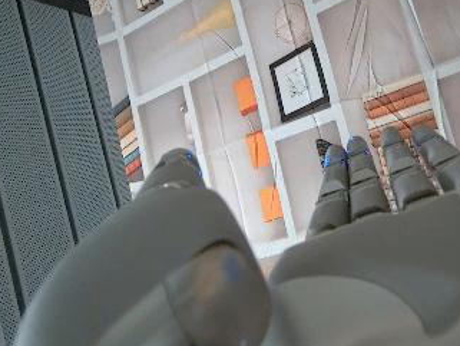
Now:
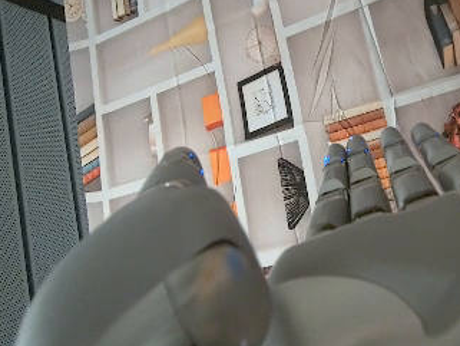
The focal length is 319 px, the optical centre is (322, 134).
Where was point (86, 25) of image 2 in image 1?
[112, 17]
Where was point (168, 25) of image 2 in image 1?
[193, 10]
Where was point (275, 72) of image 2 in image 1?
[308, 51]
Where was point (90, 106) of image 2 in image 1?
[125, 99]
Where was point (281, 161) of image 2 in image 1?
[320, 142]
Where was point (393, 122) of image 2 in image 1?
[435, 96]
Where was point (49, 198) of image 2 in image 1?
[91, 191]
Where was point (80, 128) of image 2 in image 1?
[118, 120]
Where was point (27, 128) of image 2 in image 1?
[63, 122]
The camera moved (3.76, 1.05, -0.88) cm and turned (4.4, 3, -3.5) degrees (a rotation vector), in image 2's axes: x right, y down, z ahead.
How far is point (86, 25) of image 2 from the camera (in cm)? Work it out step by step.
Match in image 1: (112, 17)
Lens distortion: small, but non-square pixels can throw off triangulation
Estimated depth: about 75.2 cm
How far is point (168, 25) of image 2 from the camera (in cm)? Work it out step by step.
Match in image 1: (193, 10)
Lens distortion: small, but non-square pixels can throw off triangulation
Estimated depth: about 67.5 cm
